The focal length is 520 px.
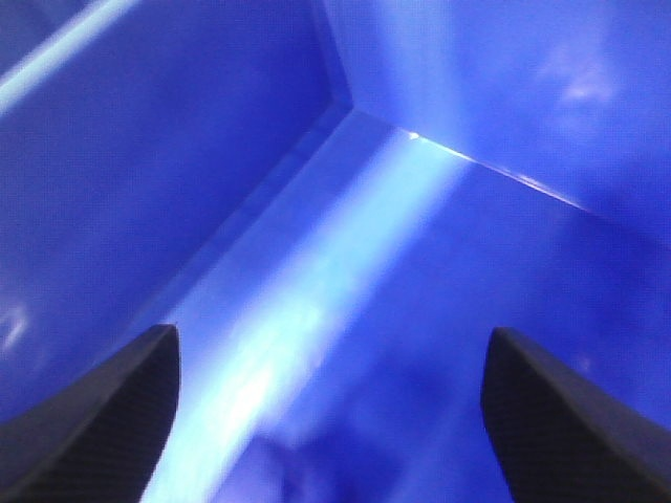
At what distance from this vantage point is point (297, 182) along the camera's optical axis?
0.388 meters

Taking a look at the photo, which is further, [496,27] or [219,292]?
[219,292]

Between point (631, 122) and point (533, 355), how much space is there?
0.699 ft

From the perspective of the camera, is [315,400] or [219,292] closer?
[315,400]

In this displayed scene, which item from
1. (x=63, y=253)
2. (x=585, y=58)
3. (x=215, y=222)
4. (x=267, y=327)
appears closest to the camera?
(x=585, y=58)

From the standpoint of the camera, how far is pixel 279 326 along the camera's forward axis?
32.4 cm

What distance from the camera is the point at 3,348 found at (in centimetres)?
27.9

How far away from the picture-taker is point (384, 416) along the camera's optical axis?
11.37 inches

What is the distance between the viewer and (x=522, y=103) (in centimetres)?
29.9

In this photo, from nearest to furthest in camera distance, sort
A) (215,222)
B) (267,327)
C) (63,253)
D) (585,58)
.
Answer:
(585,58)
(63,253)
(267,327)
(215,222)

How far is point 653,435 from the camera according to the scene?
0.077 m

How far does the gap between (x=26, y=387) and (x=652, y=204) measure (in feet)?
1.227

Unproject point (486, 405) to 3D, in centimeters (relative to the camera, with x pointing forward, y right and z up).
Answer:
(12.0, 3.5, -3.9)

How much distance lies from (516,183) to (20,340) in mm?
316

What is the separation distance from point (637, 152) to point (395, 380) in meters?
0.181

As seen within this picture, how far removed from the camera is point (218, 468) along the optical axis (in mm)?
279

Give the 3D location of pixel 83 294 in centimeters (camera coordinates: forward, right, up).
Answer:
(30.5, -14.8, -3.5)

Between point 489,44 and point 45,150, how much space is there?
0.763 feet

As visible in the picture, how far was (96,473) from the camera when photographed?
79 millimetres

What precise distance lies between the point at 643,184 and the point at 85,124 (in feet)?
0.977

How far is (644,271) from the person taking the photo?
0.309 meters

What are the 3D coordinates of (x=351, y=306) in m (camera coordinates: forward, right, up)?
(0.327, 0.010, -0.045)

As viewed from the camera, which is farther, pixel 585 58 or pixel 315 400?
pixel 315 400
